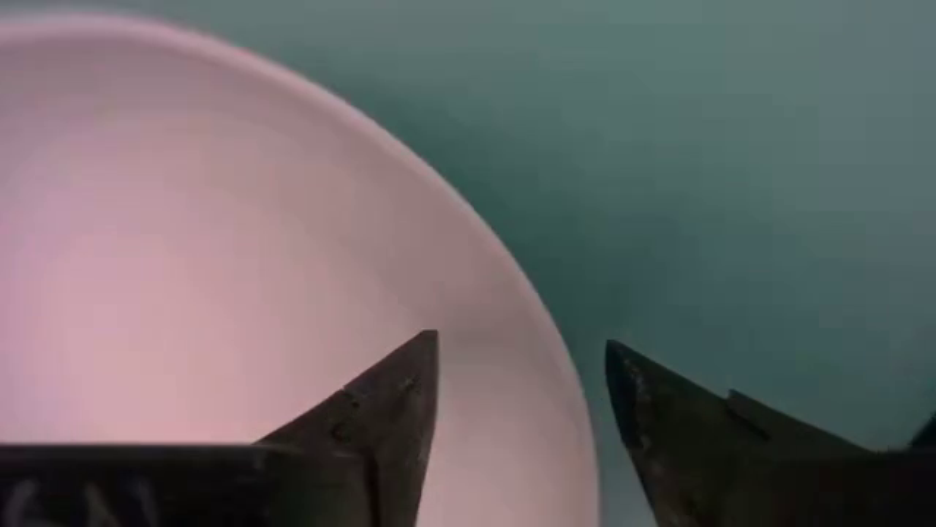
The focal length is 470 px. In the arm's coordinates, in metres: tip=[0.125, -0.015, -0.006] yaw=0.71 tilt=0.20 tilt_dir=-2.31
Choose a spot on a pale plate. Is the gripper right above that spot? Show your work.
Pale plate: pixel (242, 243)
Spot straight below the gripper: (520, 323)
Offset right in the image ≈ -0.077 m
Offset up in the image ≈ 0.015 m
Image right, in the arm's axes = (cos(yaw), sin(yaw)) = (cos(0.71), sin(0.71)) = (0.758, 0.652)
Image up, in the arm's axes = (-sin(yaw), cos(yaw)) = (-0.652, 0.758)
Move = offset right × image right + offset up × image up = -0.077 × (0.758, 0.652) + 0.015 × (-0.652, 0.758) = (-0.068, -0.039) m
Target = tip + move = (0.125, -0.015) + (-0.068, -0.039) = (0.057, -0.054) m
Length of the move = √((-0.068)² + (-0.039)²) = 0.078 m
Lined up (within 0.02 m)? 0.078 ≥ 0.02, so no
